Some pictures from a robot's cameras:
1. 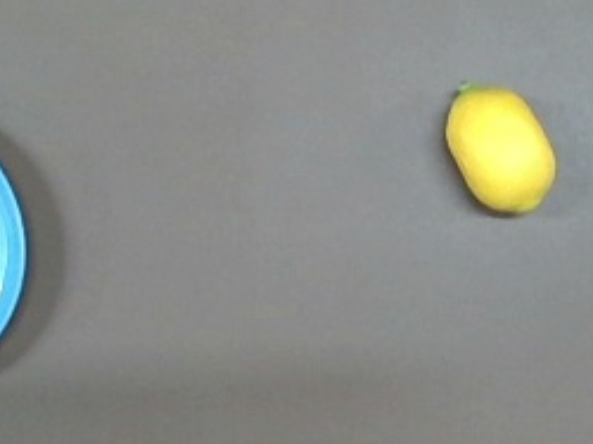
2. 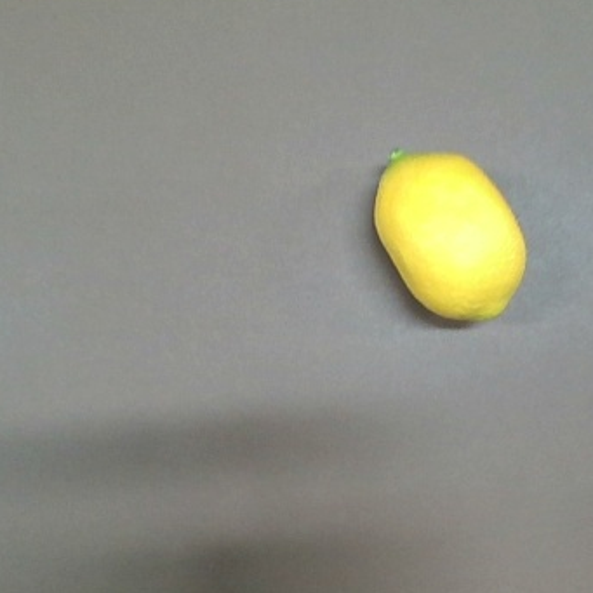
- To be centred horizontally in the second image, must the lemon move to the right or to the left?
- left
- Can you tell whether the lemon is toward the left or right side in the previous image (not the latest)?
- right
